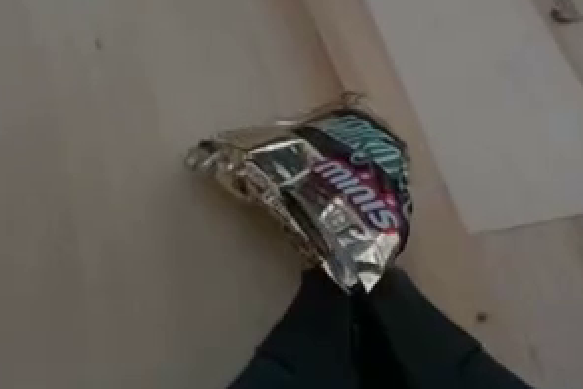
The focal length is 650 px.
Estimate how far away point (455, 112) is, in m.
0.138
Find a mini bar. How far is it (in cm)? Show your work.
Location: (316, 181)
Opposite edges: (263, 127), (406, 241)
Span in the image = sqrt((406 - 263)^2 + (241 - 127)^2) = 183 px
Actual span ≈ 3.3 cm
Distance from the camera = focal length * actual span / span in the image = 650 * 3.3 / 183 = 11.7 cm
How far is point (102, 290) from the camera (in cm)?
10.8
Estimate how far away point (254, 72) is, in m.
0.137
